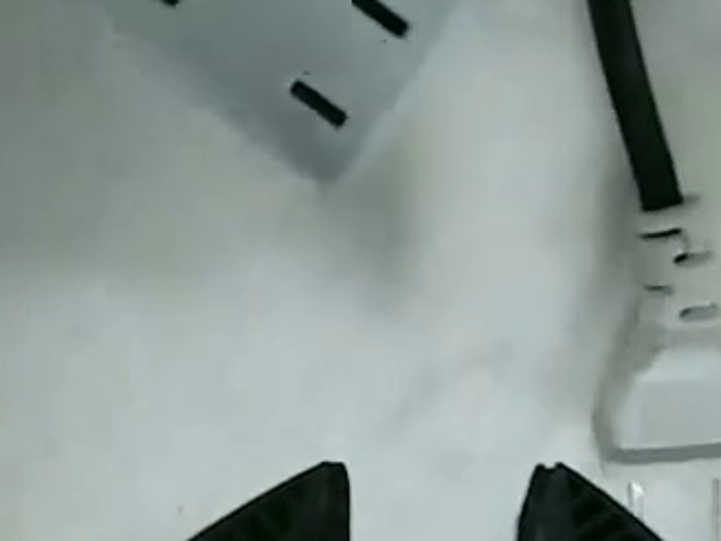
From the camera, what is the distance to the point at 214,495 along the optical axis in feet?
0.52

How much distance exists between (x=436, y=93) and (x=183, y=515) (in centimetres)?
8.0

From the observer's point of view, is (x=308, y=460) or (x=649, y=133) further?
(x=308, y=460)

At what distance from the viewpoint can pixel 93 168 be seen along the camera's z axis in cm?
14.0

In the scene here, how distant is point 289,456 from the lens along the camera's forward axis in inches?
6.11

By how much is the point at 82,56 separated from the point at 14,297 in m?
0.04

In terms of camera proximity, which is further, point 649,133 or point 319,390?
point 319,390

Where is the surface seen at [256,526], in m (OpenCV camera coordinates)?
(-0.012, 0.030, 0.116)

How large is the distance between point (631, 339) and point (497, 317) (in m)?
0.02

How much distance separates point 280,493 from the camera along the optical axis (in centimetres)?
12.3

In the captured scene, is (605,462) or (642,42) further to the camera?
(605,462)

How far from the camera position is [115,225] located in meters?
0.14

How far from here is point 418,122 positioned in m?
0.13

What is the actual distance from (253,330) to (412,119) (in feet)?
0.13

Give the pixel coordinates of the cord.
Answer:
(618, 27)

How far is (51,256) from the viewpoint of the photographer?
0.14 meters

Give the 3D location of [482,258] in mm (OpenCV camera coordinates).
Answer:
(17, -2, 140)

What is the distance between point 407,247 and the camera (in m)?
0.14

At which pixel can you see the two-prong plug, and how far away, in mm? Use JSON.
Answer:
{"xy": [675, 405], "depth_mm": 145}
